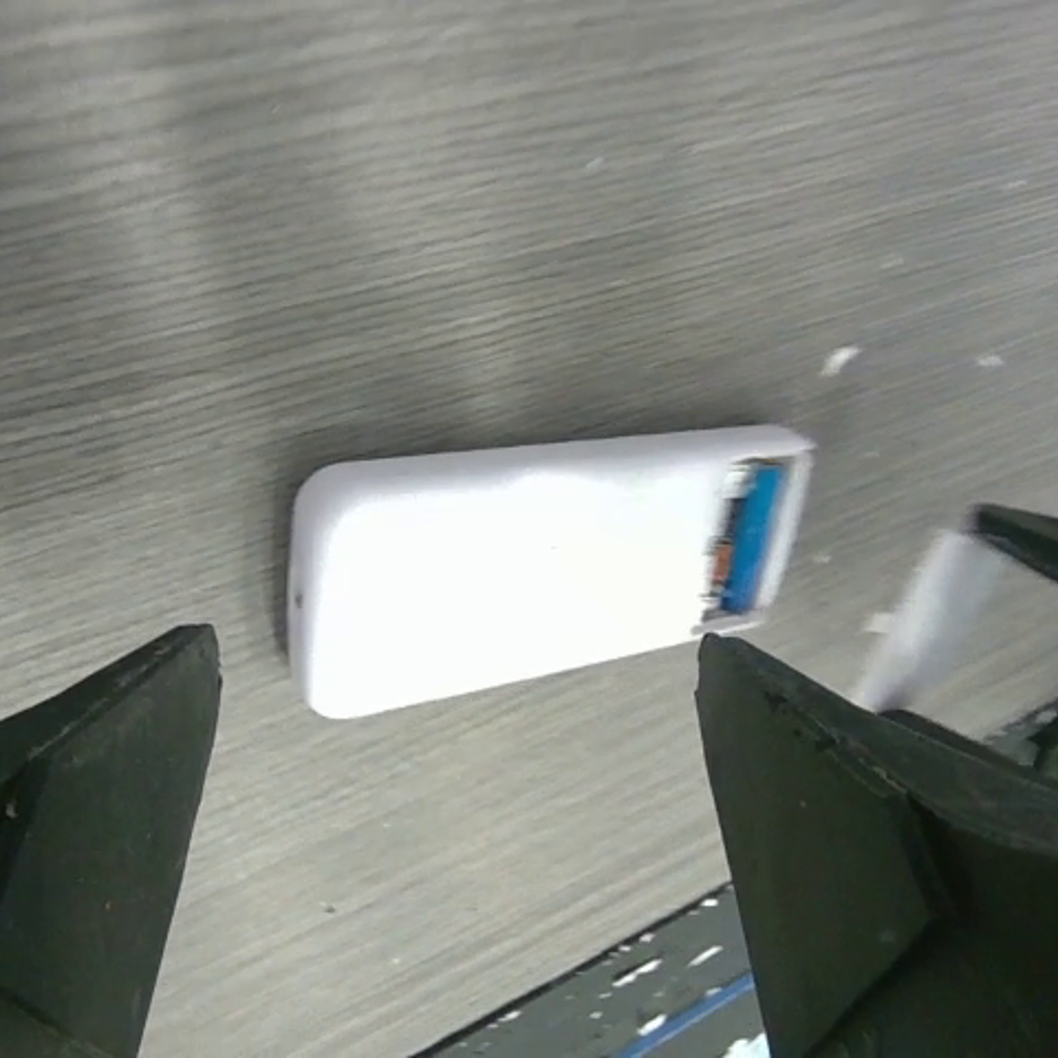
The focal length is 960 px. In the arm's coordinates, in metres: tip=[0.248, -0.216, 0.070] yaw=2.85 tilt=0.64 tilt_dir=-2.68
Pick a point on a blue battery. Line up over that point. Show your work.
Blue battery: pixel (765, 479)
Where the gripper would land: (354, 549)
Gap right in the image ~ 0.110 m
Gap up in the image ~ -0.010 m (measured parallel to the ground, though from here the point appears above the landing spot)
Image right, in the arm's axes = (cos(yaw), sin(yaw)) = (cos(2.85), sin(2.85)) = (-0.958, 0.287)
Image up, in the arm's axes = (-sin(yaw), cos(yaw)) = (-0.287, -0.958)
Move = gap right * image right + gap up * image up = 0.110 * (-0.958, 0.287) + (-0.010) * (-0.287, -0.958) = (-0.103, 0.041) m
New position = tip + move = (0.248, -0.216) + (-0.103, 0.041) = (0.145, -0.175) m
Length of the move = sqrt((-0.103)**2 + 0.041**2) = 0.111 m
Already lined up (within 0.02 m)? 0.111 >= 0.02, so no
